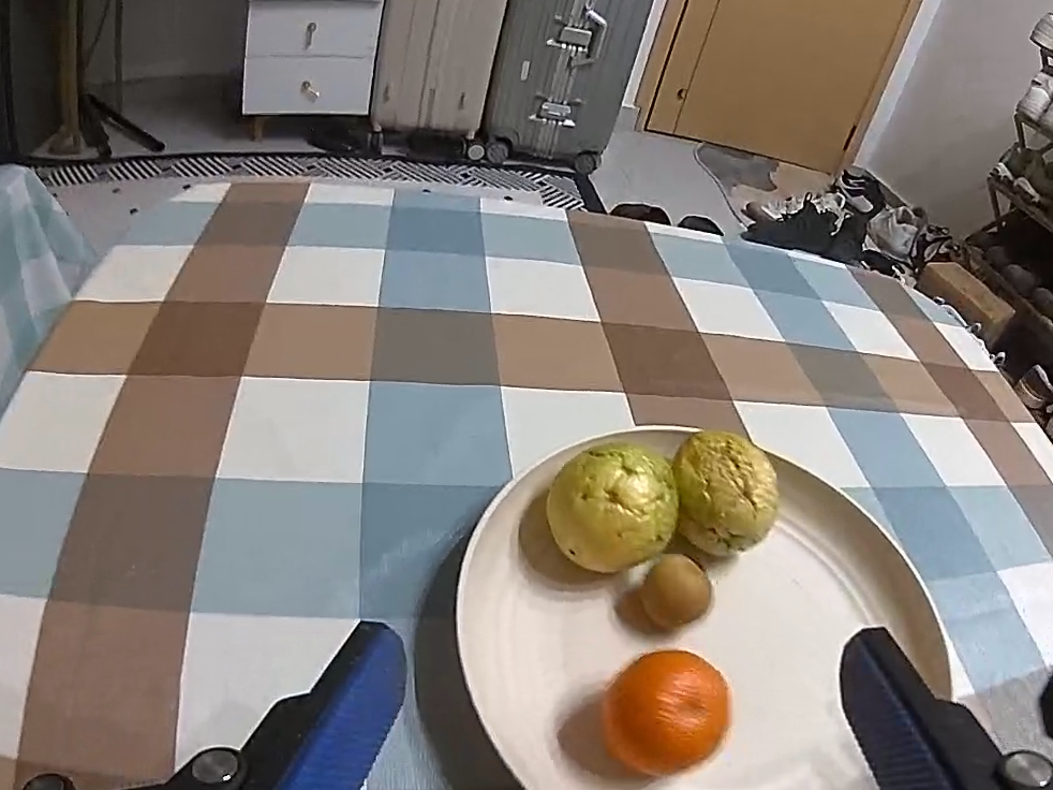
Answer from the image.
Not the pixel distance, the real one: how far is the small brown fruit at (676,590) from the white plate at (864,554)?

about 4.2 inches

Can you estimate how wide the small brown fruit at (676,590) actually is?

about 1.0 inches

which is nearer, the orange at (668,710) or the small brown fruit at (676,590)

the orange

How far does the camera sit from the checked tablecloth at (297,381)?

about 11.4 inches

